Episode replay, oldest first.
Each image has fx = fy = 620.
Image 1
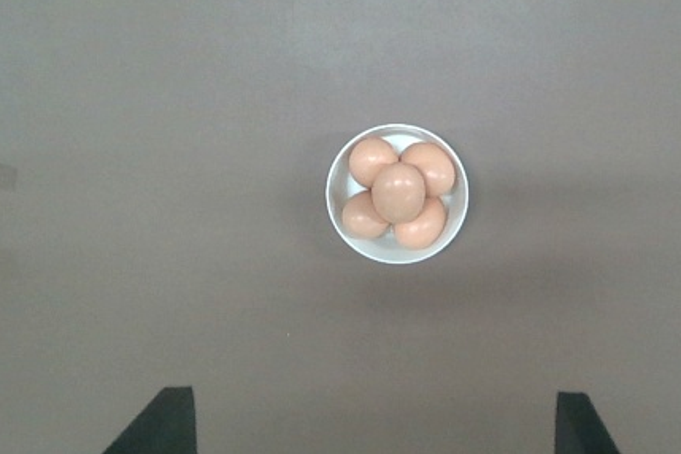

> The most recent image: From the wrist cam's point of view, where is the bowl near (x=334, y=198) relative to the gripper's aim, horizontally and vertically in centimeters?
6.1 to the left and 0.3 up
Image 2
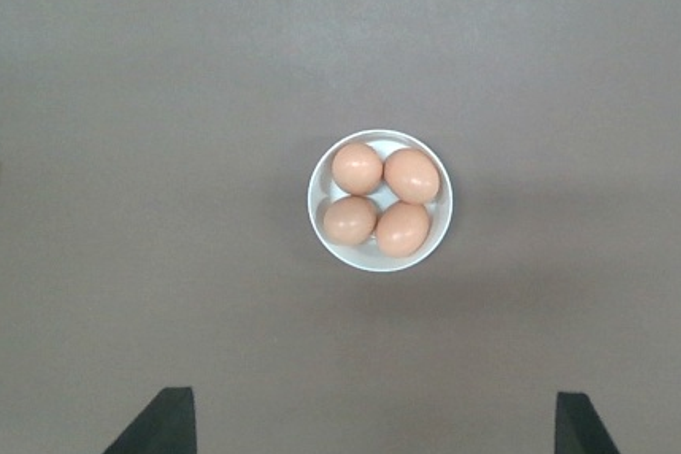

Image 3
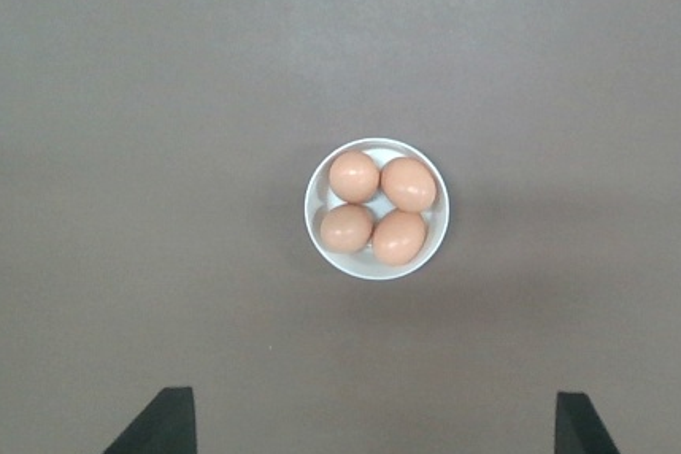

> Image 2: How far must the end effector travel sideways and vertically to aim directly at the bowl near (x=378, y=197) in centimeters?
2.3 to the left and 0.5 up
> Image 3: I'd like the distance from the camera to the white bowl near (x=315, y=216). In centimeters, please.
52.5
